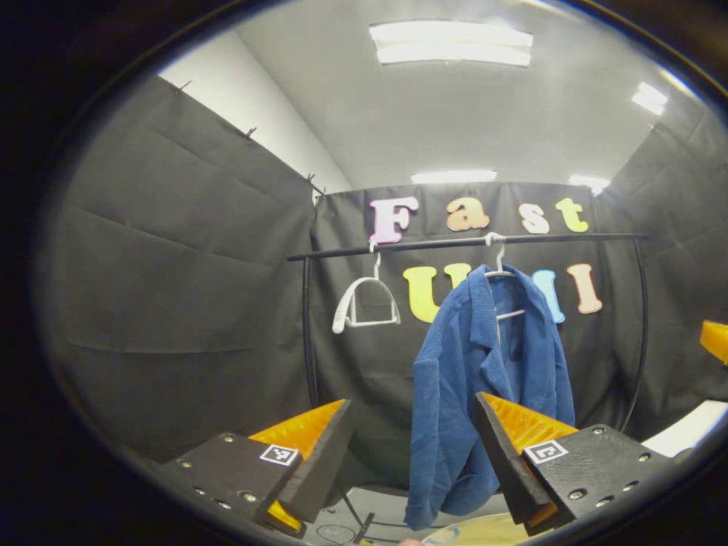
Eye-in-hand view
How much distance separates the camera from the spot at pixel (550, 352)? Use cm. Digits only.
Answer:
39.0
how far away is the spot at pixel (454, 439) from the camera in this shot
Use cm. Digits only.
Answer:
30.7
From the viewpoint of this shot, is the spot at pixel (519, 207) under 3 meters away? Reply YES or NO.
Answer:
YES
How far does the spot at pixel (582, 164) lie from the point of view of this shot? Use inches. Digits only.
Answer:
71.1
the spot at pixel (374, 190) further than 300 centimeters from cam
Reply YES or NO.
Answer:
NO
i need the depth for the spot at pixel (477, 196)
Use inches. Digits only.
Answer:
47.8
